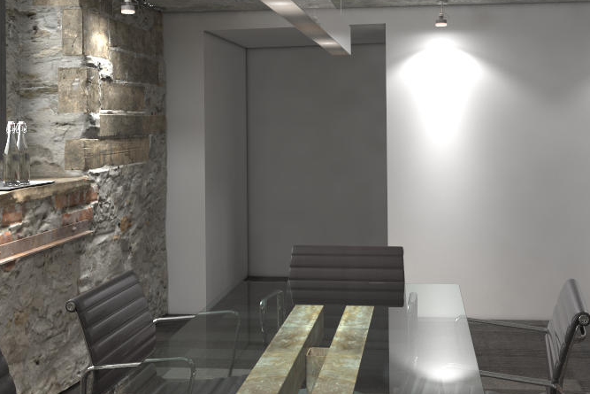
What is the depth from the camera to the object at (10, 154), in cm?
362.4
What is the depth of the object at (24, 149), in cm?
371.6
